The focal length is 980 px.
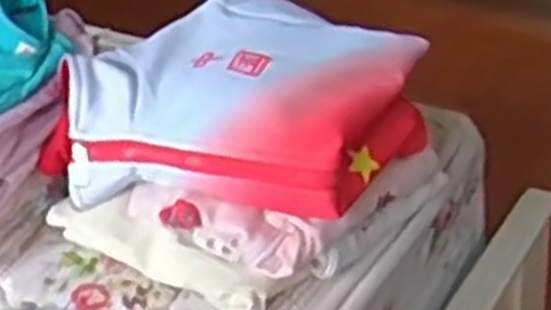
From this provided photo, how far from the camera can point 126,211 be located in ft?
2.53

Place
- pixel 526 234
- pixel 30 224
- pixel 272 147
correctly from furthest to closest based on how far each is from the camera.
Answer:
1. pixel 526 234
2. pixel 30 224
3. pixel 272 147

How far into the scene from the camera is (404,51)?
2.798 feet

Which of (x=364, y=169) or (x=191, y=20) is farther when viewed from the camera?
(x=191, y=20)

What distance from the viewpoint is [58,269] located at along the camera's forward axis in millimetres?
784

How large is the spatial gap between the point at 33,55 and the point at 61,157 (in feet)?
0.28

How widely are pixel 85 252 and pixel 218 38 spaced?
8.28 inches

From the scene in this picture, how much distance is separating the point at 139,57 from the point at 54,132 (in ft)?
0.31

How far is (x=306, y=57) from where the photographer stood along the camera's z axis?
2.664ft

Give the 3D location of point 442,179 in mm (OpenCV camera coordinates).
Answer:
(151, 21, 899)

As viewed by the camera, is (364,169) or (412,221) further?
(412,221)

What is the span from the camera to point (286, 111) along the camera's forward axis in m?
0.75

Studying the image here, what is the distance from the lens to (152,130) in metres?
0.74

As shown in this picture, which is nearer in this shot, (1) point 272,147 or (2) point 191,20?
(1) point 272,147

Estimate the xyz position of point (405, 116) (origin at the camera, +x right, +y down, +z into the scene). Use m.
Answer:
(0.108, -0.032, 0.825)

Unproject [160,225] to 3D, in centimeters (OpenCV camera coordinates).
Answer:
(-8.9, 5.5, 76.1)

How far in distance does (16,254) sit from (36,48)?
0.17 m

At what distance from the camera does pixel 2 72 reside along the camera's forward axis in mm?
773

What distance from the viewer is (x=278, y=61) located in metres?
0.79

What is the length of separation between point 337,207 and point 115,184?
17.7 centimetres

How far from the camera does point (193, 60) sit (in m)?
0.80

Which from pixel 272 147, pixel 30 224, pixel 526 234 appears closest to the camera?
pixel 272 147

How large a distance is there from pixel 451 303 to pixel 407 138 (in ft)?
0.61
